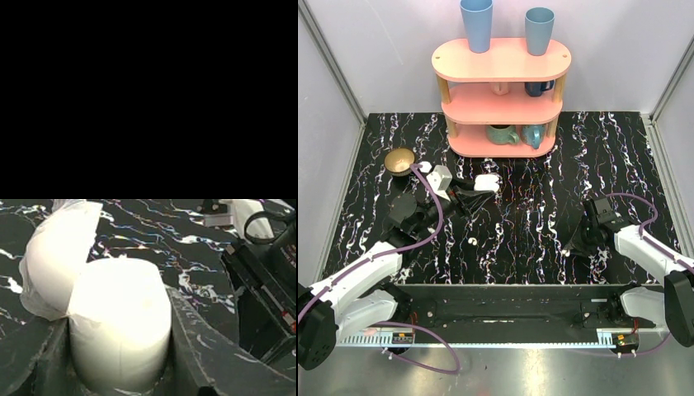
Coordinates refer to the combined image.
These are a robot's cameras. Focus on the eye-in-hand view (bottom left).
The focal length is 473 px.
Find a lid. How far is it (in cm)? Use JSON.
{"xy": [53, 253], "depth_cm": 11.0}
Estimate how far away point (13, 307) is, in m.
0.49
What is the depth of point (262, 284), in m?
0.42
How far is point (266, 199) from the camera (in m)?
0.74
